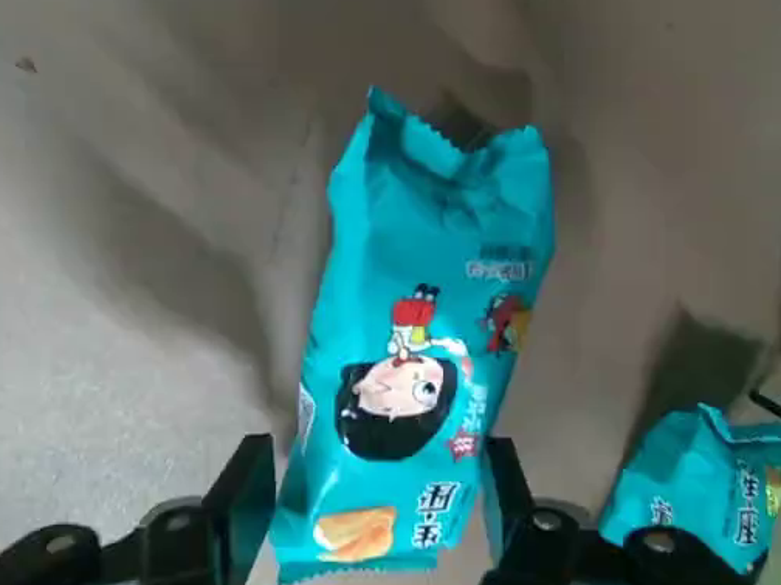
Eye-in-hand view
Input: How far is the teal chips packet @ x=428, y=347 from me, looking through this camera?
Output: It's about 0.133 m away.
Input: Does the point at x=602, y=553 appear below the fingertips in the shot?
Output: Yes.
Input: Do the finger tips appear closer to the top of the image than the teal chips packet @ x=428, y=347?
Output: No.
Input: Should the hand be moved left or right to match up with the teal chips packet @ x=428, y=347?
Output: I'm going with right.
